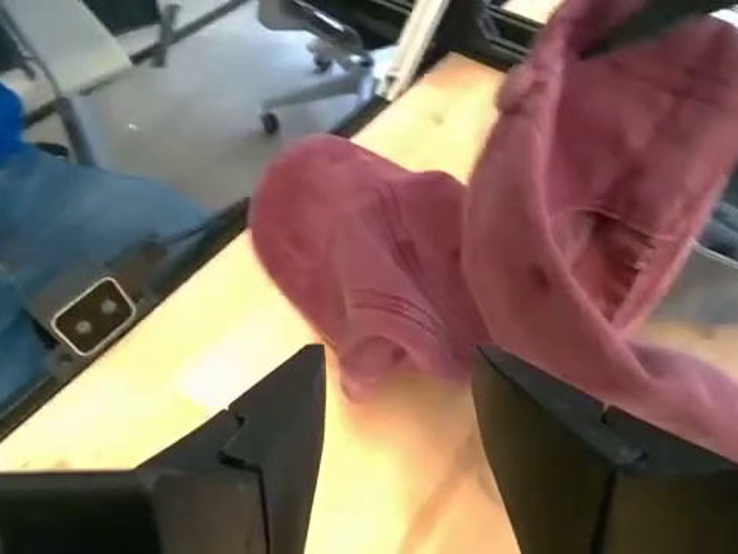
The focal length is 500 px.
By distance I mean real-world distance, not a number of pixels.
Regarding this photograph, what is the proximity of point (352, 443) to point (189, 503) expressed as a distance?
0.875 feet

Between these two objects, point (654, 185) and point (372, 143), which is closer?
point (654, 185)

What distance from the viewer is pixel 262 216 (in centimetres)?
35.6

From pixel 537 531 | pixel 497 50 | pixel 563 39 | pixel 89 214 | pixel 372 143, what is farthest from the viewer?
pixel 89 214

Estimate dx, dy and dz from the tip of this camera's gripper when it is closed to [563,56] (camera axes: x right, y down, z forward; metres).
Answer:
(0.068, -0.105, 0.086)

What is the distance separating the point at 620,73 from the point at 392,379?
206 millimetres

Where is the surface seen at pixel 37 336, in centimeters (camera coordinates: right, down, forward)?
(-39.3, 7.0, 57.4)

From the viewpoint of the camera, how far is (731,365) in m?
0.33

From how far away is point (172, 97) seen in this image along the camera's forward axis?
1.77 metres

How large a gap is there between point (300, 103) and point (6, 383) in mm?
1450

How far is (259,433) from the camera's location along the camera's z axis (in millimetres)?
65

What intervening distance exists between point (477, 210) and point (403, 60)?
0.35 meters

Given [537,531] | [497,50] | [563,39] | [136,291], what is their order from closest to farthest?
1. [537,531]
2. [563,39]
3. [136,291]
4. [497,50]

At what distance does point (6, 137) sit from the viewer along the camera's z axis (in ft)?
2.05

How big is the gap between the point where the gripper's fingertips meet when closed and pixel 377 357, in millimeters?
168

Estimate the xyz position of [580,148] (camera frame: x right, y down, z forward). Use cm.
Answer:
(9.6, -5.8, 22.6)

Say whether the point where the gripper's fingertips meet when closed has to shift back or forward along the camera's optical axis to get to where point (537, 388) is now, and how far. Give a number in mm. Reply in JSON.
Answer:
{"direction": "back", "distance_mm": 29}

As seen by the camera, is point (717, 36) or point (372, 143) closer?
point (717, 36)

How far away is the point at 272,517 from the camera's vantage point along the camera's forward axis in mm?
62

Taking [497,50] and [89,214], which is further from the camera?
[89,214]

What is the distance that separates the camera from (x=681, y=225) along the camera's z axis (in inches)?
8.96

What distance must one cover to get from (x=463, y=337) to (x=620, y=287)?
0.09 meters

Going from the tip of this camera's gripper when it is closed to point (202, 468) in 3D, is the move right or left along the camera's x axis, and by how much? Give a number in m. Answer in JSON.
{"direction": "left", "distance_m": 0.027}

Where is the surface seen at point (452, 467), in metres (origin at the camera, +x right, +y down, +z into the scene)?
(0.048, 0.110, 0.287)

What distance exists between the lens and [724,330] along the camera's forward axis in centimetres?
34.4

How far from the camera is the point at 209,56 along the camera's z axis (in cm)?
192.8

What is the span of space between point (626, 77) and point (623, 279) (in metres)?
0.09
